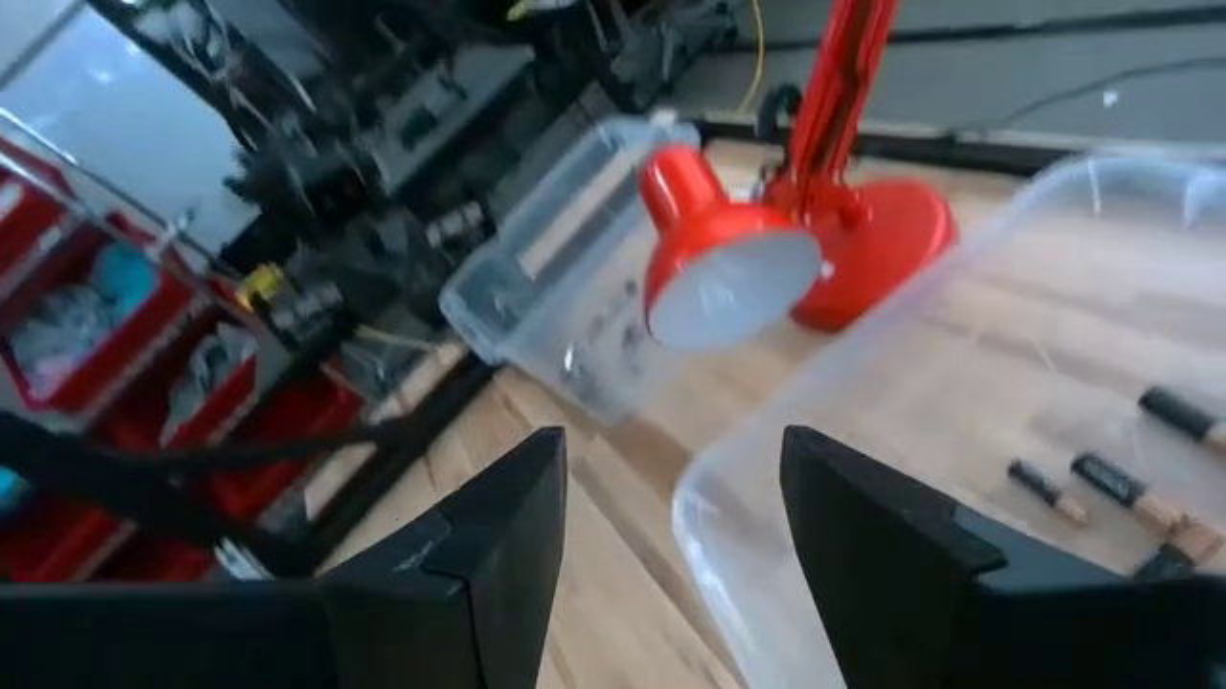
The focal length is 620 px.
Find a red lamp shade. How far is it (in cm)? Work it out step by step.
Pixel: (734, 268)
Edge pixels: (656, 249), (817, 243)
Span in the image = sqrt((817 - 656)^2 + (249 - 243)^2) = 161 px
True span: about 10.1 cm
Distance from the camera = focal length * true span / span in the image = 620 * 10.1 / 161 = 38.9 cm
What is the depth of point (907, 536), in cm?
6.8
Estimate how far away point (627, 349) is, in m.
0.64
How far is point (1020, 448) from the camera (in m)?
0.36
